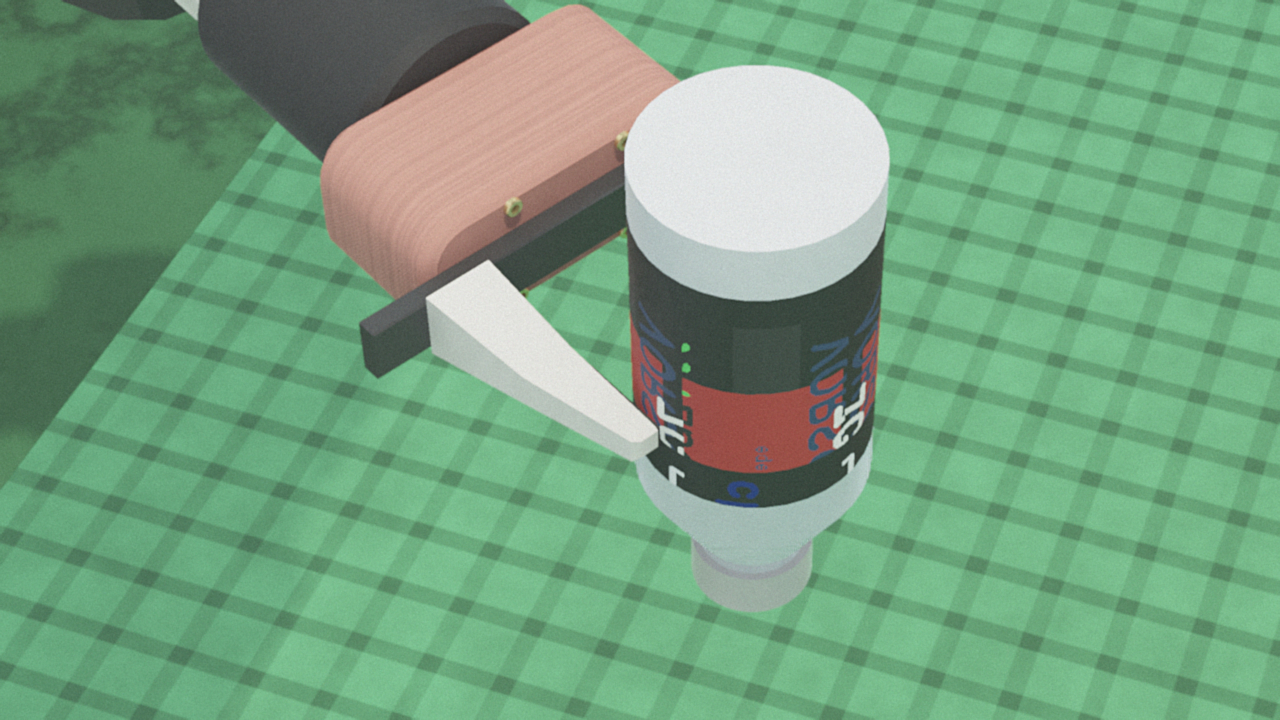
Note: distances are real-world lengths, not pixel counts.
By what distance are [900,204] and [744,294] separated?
5.996 feet

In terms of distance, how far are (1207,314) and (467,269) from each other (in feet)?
5.639

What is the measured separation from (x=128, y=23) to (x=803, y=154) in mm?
695

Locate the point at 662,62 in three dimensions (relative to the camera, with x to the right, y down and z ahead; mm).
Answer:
(20, -259, 2562)

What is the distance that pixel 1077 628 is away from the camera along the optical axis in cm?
211.5

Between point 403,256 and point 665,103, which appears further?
point 403,256

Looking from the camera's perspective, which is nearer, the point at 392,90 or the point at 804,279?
the point at 804,279

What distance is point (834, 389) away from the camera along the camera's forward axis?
651mm

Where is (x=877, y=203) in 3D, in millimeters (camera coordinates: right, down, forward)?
(50, -33, 621)

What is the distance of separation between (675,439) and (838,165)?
0.259 feet

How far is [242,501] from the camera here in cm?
220.2

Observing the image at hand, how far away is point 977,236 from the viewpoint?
2406 mm

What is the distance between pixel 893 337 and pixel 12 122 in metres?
1.197

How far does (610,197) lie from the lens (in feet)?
2.336

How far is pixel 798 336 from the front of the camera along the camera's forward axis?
2.070 feet

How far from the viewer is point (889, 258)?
7.833ft

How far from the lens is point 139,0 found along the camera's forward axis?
0.807 meters

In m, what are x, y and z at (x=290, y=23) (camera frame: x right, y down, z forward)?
(-0.087, -0.084, 0.734)

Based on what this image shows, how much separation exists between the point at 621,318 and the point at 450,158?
1638mm

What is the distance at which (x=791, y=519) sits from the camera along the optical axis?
2.224 ft
